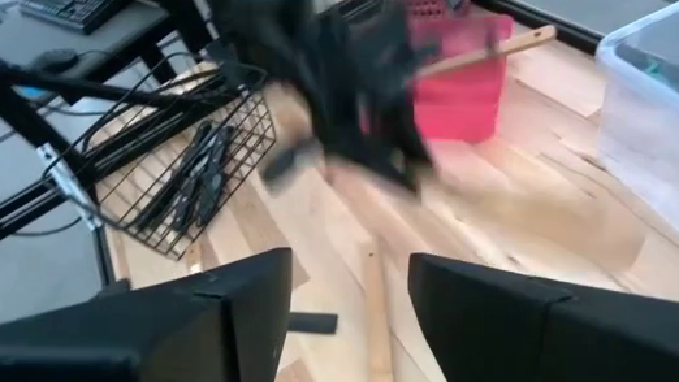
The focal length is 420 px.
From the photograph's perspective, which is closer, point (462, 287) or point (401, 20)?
point (462, 287)

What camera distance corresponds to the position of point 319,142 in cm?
29.5

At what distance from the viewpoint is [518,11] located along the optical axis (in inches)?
27.02

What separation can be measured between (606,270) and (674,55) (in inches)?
9.24

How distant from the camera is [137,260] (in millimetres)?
586

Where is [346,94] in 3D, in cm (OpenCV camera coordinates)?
(0.5, -7.0, 30.6)

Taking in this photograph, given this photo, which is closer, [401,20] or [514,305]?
[514,305]

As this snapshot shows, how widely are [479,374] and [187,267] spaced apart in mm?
532

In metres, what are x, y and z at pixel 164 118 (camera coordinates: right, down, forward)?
(-0.321, -0.132, 0.757)

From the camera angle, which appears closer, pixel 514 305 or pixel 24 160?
pixel 514 305

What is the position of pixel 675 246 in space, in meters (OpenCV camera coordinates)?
(0.326, 0.054, 0.423)

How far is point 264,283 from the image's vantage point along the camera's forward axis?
7.8 centimetres

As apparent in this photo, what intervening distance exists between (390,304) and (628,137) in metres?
0.29

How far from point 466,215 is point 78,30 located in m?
1.00

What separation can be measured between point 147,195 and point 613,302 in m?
0.69

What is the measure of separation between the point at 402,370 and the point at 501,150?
29.9 cm

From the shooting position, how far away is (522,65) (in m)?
0.63

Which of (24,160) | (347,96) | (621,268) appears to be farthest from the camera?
(24,160)

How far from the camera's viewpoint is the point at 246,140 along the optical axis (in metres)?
0.68

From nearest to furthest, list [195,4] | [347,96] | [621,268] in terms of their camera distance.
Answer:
[347,96] < [621,268] < [195,4]

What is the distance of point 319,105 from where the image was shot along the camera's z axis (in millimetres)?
313

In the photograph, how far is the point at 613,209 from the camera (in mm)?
460

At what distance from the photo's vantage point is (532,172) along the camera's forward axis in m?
0.51
